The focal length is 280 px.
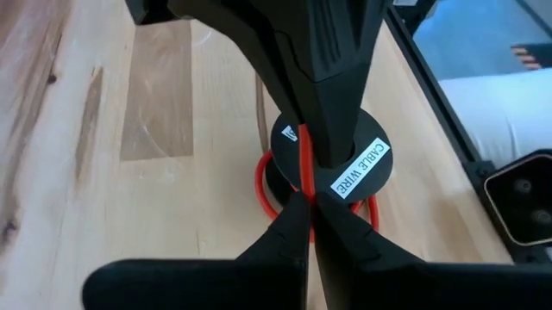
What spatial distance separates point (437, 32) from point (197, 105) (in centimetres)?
180.8

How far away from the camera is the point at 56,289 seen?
13.2 centimetres

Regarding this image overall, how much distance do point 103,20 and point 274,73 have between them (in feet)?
0.689

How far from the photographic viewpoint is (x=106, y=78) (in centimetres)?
19.8

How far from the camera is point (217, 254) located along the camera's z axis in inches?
5.87

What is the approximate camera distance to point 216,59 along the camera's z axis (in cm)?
22.0

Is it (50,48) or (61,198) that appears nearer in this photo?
(61,198)

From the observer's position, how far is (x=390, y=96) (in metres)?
0.222

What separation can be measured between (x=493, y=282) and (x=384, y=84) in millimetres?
216

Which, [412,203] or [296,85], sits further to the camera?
[412,203]

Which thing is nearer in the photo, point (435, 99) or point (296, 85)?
point (296, 85)

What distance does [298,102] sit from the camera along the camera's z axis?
9.7 centimetres

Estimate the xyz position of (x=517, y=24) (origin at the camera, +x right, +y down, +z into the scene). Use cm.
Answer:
(148.0, -82.4, 170.8)

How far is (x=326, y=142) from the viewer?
0.100 m

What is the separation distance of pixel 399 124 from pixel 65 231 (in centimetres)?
22.2

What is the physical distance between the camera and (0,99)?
179 millimetres

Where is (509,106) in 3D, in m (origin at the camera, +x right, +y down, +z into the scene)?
(0.352, -0.078, 0.420)
